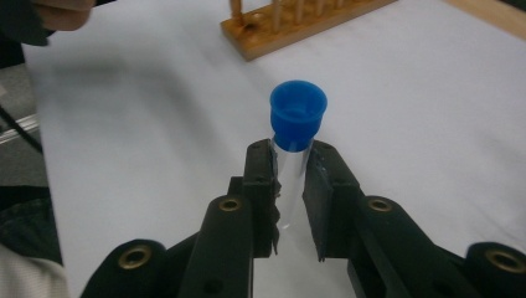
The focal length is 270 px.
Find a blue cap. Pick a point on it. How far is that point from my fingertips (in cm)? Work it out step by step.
Where the fingertips would meet: at (283, 169), depth ≈ 11.2 cm
Blue cap: at (298, 99), depth ≈ 7.7 cm
Forward = object depth - fingertip depth = 7.7 - 11.2 = -3.5 cm
Right of the fingertips ≈ 0.1 cm
Down from the fingertips ≈ -2.2 cm
Distance = sqrt(forward^2 + right^2 + down^2) = sqrt((-3.5)^2 + 0.1^2 + (-2.2)^2) = 4.1 cm
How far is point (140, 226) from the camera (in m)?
0.209
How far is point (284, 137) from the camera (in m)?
0.083
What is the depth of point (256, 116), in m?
0.264
